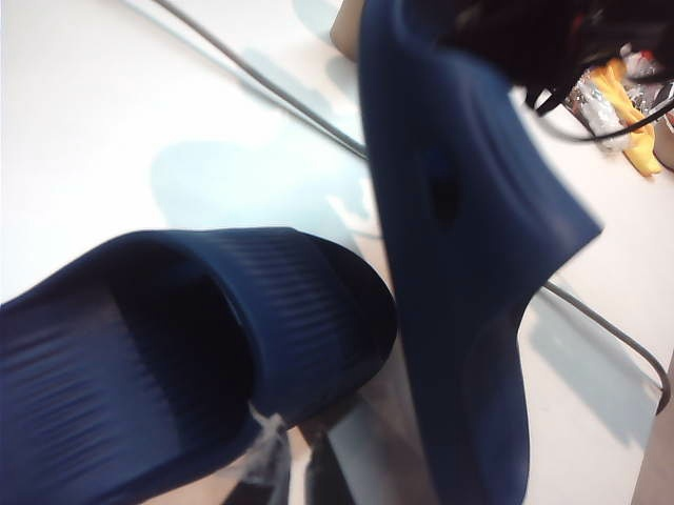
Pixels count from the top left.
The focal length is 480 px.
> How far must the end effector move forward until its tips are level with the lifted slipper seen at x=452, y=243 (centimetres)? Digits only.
11
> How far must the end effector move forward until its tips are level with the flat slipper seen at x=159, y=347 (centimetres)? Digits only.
11
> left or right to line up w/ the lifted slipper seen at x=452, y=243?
right
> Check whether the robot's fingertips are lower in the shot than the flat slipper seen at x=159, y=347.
yes
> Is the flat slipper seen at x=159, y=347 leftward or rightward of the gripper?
left
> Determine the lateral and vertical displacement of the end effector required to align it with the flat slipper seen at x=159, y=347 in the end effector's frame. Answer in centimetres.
8 to the left, then 7 down
